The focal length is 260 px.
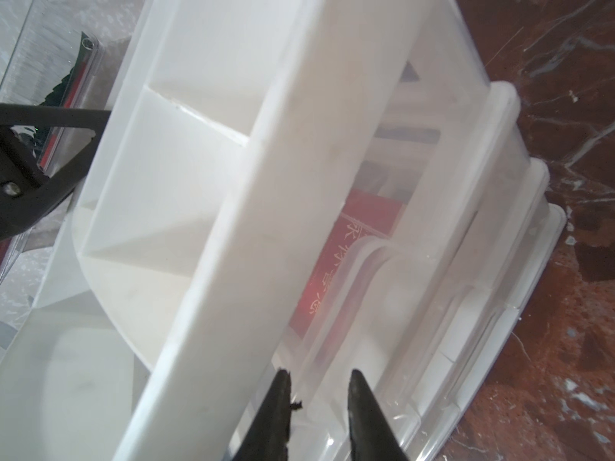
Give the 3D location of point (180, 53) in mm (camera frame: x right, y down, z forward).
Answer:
(-49, -64, 103)

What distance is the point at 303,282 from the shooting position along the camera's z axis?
0.066 meters

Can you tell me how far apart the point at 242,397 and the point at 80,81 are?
45.0cm

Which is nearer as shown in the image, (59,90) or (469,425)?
(469,425)

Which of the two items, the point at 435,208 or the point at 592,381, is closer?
the point at 435,208

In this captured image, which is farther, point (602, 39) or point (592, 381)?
point (602, 39)

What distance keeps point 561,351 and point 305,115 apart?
225 mm

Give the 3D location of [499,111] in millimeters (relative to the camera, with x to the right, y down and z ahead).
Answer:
(78, -45, 102)

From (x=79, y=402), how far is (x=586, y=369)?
30.5 centimetres

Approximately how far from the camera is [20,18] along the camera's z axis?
1.176ft

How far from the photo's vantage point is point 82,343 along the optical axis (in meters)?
0.186

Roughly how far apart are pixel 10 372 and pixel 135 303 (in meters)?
0.127

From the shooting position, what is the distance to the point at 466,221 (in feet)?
0.348

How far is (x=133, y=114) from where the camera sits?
0.109 metres

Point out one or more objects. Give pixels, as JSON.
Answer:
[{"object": "red postcard", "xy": [339, 256]}]

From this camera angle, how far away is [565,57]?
21.3 cm

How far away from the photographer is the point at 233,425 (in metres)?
0.069

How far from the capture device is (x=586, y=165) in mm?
183
